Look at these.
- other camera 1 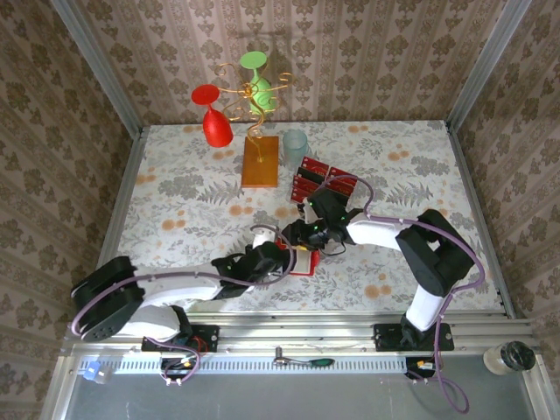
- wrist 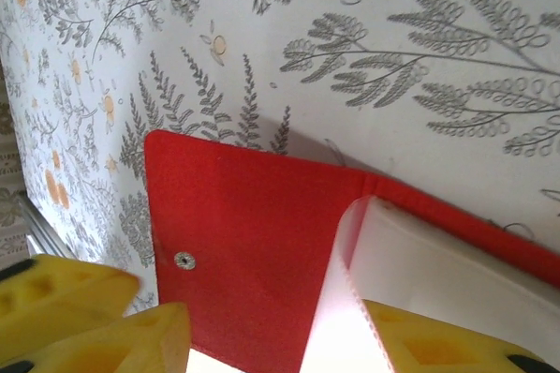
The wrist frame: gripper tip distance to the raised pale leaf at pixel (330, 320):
0.041 meters
